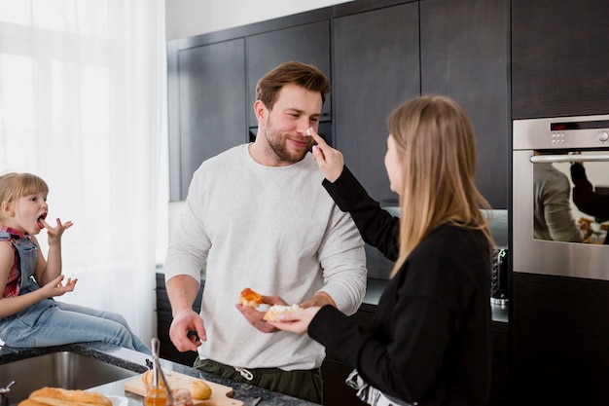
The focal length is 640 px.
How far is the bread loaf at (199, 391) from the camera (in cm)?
148.9
